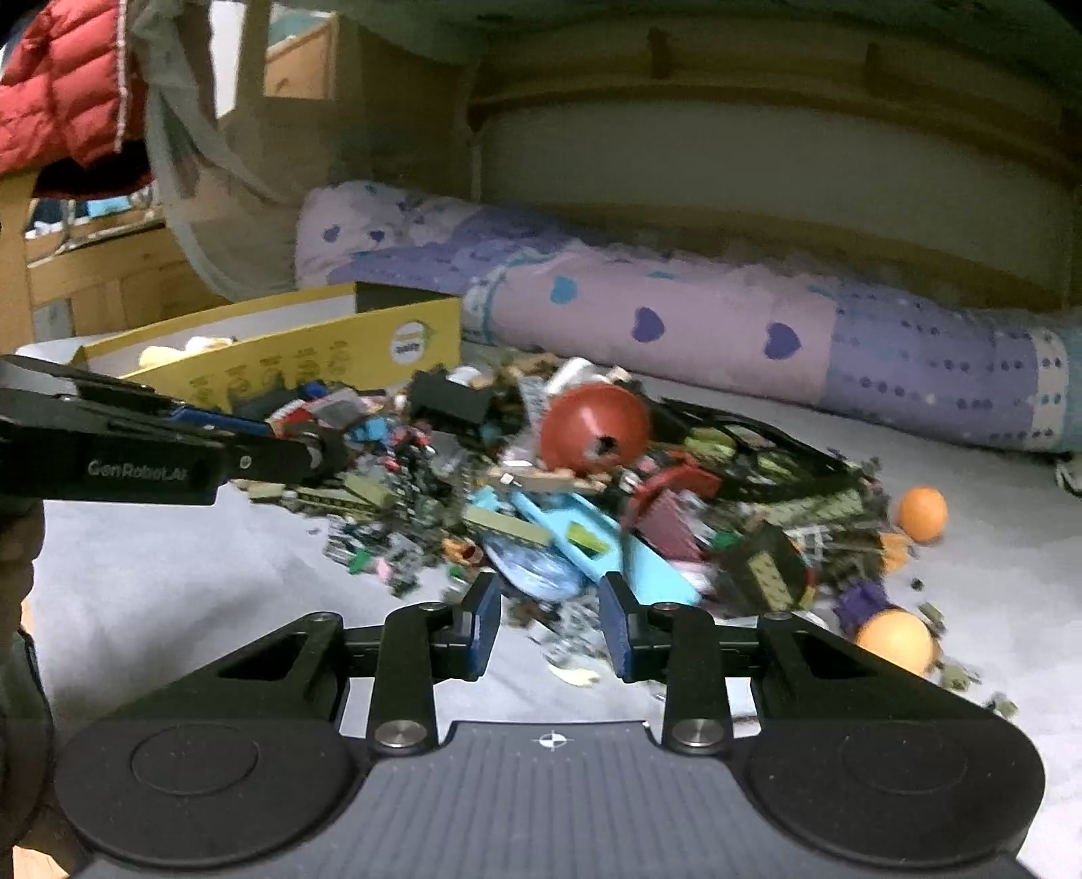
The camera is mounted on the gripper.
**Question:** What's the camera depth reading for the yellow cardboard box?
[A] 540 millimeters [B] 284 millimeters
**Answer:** [A] 540 millimeters

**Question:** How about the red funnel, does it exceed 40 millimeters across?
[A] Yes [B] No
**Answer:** [A] Yes

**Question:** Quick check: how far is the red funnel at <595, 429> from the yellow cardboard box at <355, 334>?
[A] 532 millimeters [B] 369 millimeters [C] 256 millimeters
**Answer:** [B] 369 millimeters

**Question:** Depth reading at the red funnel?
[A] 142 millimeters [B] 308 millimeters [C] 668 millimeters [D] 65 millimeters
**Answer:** [B] 308 millimeters

